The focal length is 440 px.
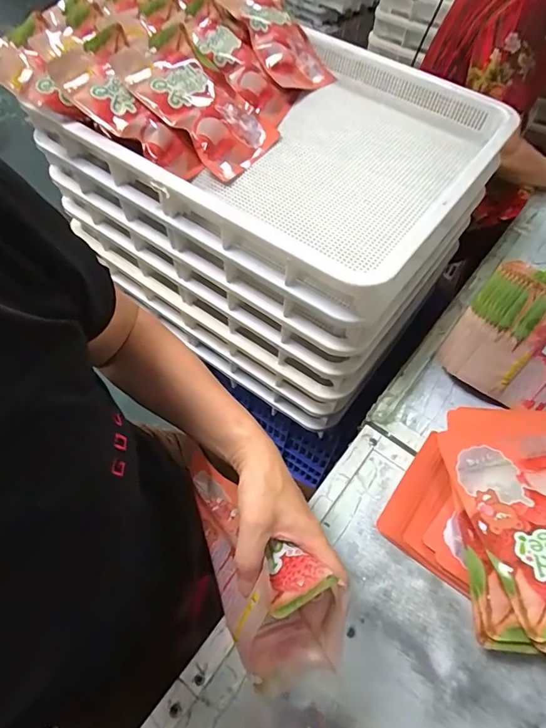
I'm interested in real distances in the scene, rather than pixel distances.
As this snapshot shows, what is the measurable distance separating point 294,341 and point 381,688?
42.6 cm

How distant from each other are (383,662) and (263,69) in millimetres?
842

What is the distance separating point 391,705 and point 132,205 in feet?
2.282

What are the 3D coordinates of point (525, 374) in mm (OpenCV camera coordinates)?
(346, 14, 605)

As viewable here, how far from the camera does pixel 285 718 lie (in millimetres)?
419

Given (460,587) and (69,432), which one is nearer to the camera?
(69,432)

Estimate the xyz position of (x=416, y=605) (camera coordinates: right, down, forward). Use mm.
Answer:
(157, 265, 483)

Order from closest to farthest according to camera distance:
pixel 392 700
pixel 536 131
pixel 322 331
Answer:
pixel 392 700
pixel 322 331
pixel 536 131

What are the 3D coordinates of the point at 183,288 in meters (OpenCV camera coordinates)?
(-0.148, -0.125, 0.733)

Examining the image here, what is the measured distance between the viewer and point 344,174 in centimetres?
66.4

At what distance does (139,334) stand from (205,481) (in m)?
0.171

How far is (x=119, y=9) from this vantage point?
0.677 metres

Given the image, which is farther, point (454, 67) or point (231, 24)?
point (454, 67)

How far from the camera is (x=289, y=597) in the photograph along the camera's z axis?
0.332 meters

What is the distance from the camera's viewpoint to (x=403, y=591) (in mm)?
492

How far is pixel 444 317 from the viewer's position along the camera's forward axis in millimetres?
726

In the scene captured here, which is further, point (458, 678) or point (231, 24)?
point (231, 24)

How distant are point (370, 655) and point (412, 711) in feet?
0.190

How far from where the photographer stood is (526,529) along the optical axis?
478 millimetres

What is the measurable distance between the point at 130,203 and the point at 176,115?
0.468 feet

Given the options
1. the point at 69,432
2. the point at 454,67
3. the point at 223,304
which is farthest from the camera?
the point at 454,67

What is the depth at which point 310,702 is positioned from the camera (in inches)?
16.93

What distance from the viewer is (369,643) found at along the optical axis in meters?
0.461
